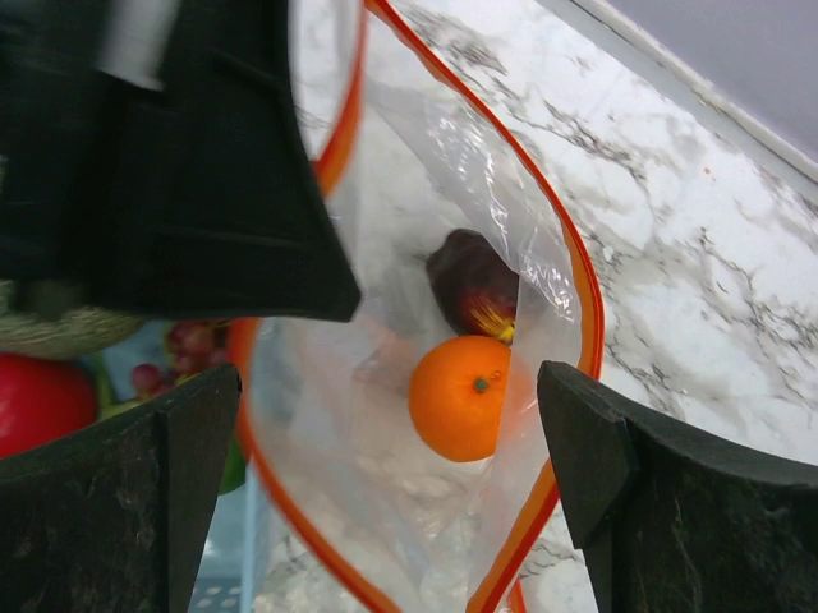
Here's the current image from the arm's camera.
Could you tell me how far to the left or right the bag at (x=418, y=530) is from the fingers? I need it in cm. 1.2 centimeters right, more or less.
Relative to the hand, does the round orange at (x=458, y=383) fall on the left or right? Right.
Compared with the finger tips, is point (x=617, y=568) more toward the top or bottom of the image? Point (x=617, y=568) is nearer the bottom of the image than the finger tips.
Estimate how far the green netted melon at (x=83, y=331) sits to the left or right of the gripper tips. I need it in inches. It comes to 6.9 inches left.
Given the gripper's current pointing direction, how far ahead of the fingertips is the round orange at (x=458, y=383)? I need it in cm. Around 6.8 centimeters to go.
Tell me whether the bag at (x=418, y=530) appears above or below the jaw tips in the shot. In the shot, the bag at (x=418, y=530) is below the jaw tips.
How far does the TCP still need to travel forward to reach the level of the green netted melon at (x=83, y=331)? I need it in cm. Something like 8.9 centimeters.
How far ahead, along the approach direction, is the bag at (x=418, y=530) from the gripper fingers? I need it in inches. 1.0 inches more.
